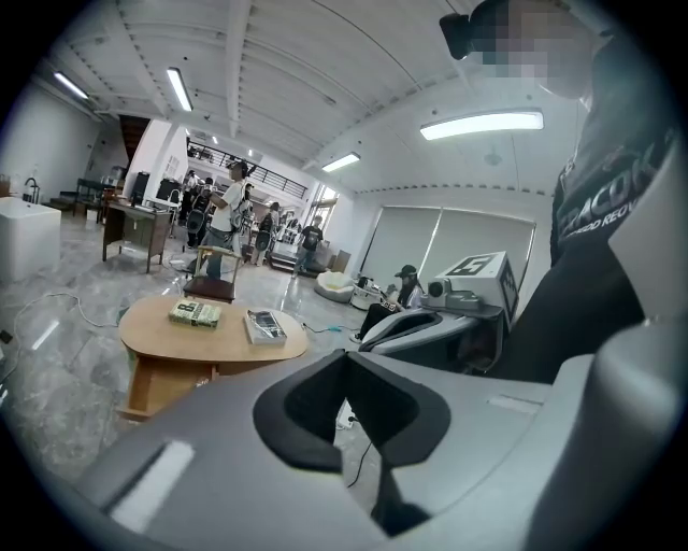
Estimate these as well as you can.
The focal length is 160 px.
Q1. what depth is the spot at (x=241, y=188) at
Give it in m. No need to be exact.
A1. 1.71 metres.

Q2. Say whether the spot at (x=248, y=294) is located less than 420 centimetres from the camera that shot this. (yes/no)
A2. Yes.

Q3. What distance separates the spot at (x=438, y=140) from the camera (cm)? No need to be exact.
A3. 167 centimetres.

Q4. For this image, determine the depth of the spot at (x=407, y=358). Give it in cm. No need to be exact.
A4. 11 centimetres.

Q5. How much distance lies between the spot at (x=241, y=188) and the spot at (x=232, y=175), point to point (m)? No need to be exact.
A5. 0.25 metres.

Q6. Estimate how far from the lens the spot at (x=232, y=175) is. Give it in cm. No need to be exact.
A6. 167 centimetres.

